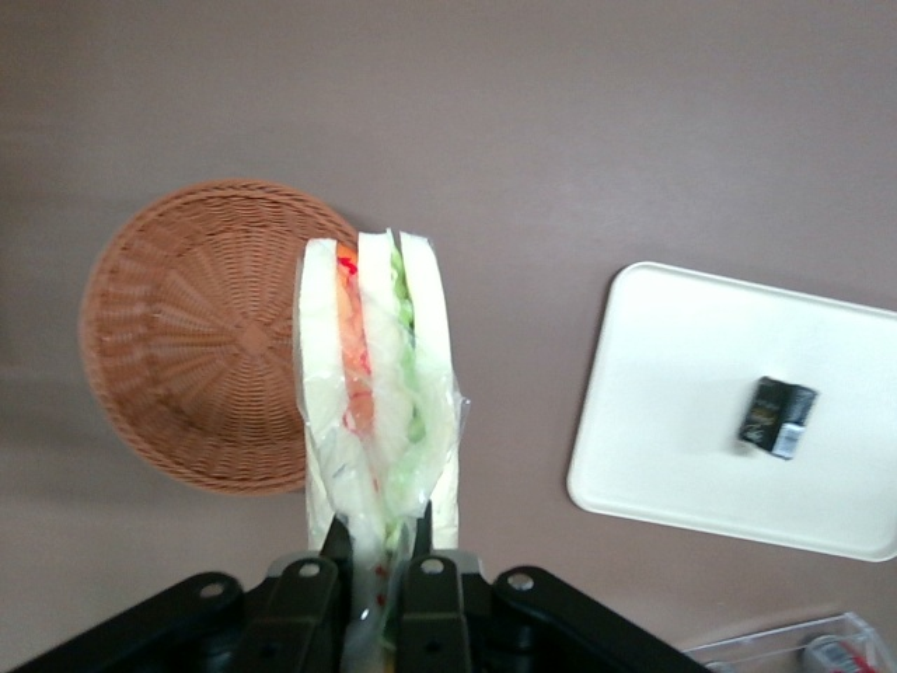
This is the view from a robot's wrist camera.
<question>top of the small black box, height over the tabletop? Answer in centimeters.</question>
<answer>It reaches 5.4cm.</answer>
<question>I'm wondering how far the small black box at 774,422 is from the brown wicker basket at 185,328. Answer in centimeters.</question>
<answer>Estimated: 58.7cm.</answer>
